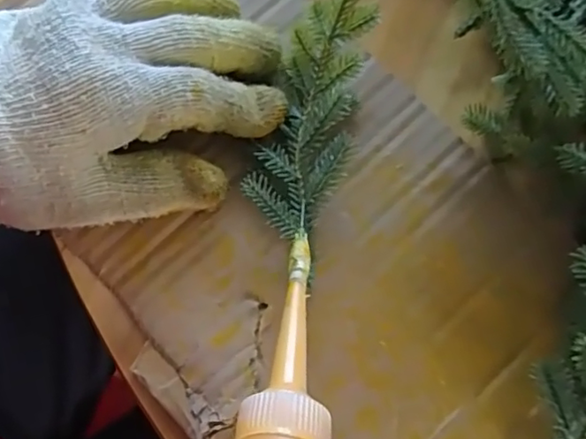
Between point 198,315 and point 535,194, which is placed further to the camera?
point 535,194

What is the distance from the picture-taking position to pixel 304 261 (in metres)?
0.229

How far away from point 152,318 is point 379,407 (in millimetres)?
107

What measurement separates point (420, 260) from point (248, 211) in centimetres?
8.1

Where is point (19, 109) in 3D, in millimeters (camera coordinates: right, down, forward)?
(-105, -42, 207)

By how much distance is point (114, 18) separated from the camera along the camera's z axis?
0.236m

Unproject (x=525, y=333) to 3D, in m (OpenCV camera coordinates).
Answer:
(0.099, 0.050, 0.259)

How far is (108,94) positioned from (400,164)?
0.138 meters

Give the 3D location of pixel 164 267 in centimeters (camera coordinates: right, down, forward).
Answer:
(-6.0, 2.2, 25.3)

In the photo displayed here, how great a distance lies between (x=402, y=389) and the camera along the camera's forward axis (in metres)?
0.249

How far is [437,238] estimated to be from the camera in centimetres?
26.8

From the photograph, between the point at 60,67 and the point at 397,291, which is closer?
the point at 60,67

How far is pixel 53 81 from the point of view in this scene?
208 millimetres

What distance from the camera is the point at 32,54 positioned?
21.4 centimetres

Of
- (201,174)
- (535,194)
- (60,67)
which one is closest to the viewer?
(60,67)

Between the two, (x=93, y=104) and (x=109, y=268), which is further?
(x=109, y=268)

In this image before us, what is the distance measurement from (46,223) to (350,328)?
0.460ft

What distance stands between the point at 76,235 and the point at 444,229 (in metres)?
0.170

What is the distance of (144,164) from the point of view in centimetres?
23.6

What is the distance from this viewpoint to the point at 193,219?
260mm

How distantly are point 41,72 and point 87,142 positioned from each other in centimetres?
3.1

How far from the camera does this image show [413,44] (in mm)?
300

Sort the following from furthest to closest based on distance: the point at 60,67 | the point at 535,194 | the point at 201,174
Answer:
the point at 535,194
the point at 201,174
the point at 60,67
